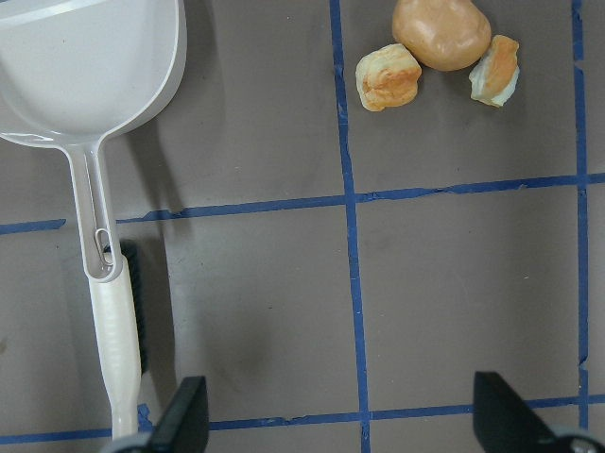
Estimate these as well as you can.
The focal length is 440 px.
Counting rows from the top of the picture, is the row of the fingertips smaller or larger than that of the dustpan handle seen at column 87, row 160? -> Larger
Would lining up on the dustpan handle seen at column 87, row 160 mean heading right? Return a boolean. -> False
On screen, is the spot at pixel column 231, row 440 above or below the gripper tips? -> Below
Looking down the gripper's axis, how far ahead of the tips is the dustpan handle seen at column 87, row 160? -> 0.246 meters
